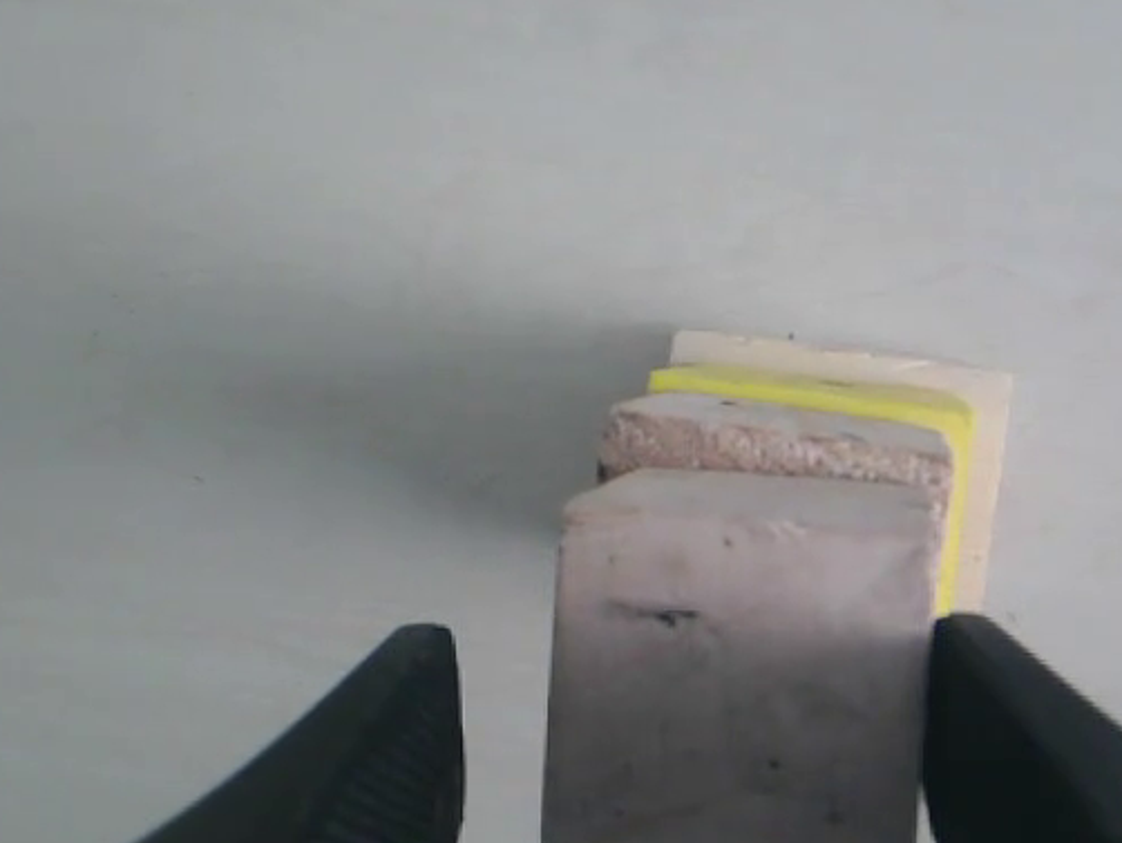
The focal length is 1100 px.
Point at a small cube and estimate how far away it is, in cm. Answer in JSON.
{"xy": [743, 618], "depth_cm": 11.3}
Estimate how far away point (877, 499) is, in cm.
13.2
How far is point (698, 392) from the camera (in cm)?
18.6
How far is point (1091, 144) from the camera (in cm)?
31.9
